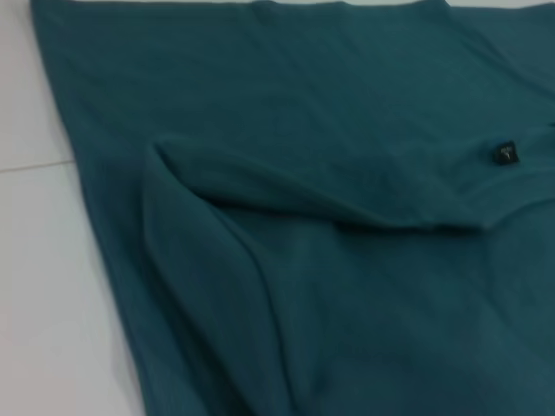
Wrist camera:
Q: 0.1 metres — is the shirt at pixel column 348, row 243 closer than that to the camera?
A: No.
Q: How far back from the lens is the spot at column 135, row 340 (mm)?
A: Approximately 249 millimetres.
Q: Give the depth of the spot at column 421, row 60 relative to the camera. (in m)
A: Approximately 0.511 metres.
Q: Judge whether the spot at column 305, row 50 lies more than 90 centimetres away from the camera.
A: No.
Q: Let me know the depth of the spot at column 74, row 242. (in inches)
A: Approximately 11.2 inches.
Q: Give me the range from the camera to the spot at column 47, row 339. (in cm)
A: Approximately 24.3 centimetres.
